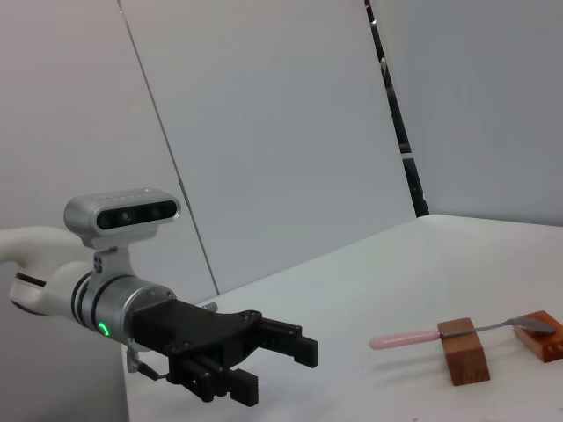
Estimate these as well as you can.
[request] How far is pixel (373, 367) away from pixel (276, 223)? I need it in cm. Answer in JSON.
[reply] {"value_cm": 45.4}
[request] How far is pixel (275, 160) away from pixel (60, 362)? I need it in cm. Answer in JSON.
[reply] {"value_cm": 46.7}
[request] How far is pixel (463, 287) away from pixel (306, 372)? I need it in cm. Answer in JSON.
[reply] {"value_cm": 21.9}
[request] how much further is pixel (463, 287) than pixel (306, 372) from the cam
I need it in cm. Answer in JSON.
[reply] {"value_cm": 9.5}
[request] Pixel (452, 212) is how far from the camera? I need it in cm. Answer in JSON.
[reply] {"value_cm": 95.9}
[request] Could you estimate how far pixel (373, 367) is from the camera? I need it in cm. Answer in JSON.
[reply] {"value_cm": 49.7}
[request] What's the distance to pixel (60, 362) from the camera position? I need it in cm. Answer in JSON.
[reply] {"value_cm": 82.4}
